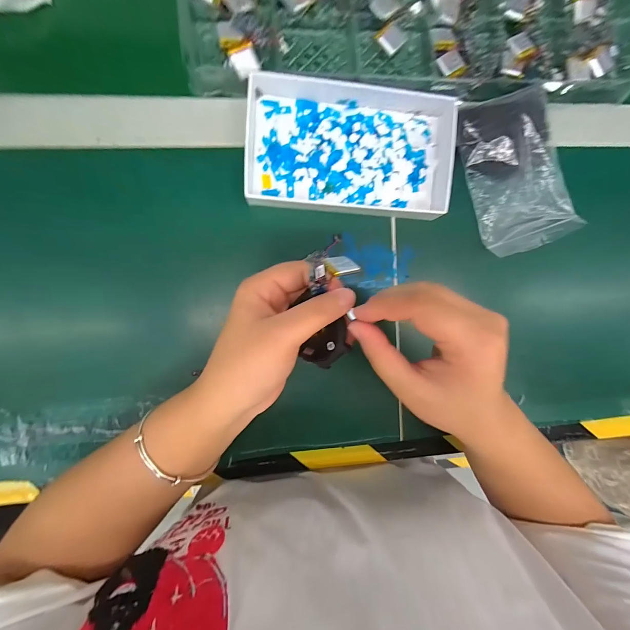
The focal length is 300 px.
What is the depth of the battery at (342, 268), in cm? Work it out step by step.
Endpoints: (326, 269), (358, 265)
Physical size ≈ 2.3 cm
Apparent size = sqrt((358 - 326)^2 + (269 - 265)^2) = 32 px
Depth = focal length * physical size / apparent size = 300 * 2.3 / 32 = 21.6 cm
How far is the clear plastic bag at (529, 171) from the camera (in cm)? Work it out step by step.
Endpoints: (495, 98), (538, 248)
Physical size ≈ 14.5 cm
Apparent size = sqrt((538 - 495)^2 + (248 - 98)^2) = 156 px
Depth = focal length * physical size / apparent size = 300 * 14.5 / 156 = 27.9 cm
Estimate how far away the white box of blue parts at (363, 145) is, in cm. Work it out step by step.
Endpoints: (244, 138), (454, 157)
Physical size ≈ 18.4 cm
Apparent size = sqrt((454 - 244)^2 + (157 - 138)^2) = 211 px
Depth = focal length * physical size / apparent size = 300 * 18.4 / 211 = 26.2 cm
